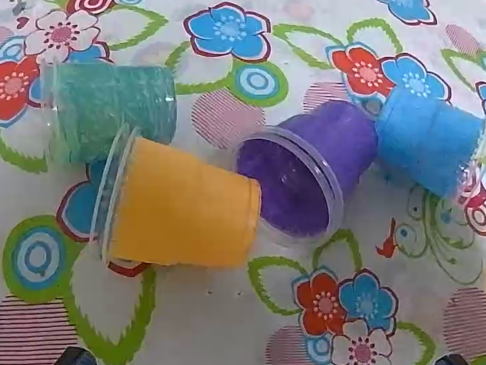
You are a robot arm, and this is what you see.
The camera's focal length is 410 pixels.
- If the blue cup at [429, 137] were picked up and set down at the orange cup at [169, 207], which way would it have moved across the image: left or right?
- left
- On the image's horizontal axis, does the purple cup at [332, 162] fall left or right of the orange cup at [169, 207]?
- right
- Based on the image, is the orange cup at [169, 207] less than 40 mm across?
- no
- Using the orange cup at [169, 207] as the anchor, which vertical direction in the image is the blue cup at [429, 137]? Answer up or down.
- up
